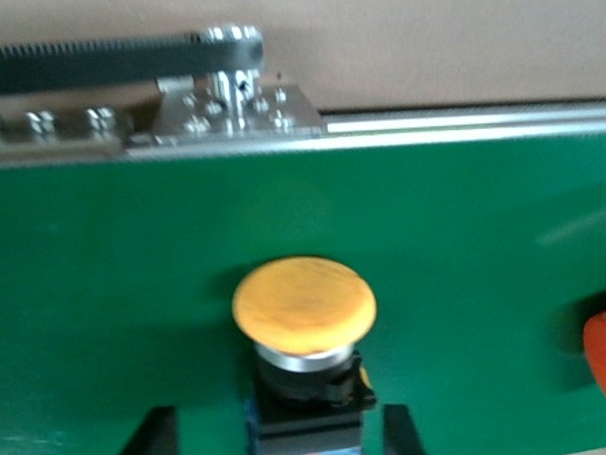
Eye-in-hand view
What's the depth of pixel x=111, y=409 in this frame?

17.8 centimeters

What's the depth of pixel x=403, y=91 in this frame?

21.7 centimeters

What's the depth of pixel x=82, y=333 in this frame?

16.3 centimeters

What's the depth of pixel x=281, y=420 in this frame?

15.6 centimeters

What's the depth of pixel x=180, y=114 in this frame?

15.6 centimeters

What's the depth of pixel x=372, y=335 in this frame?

18.1 centimeters

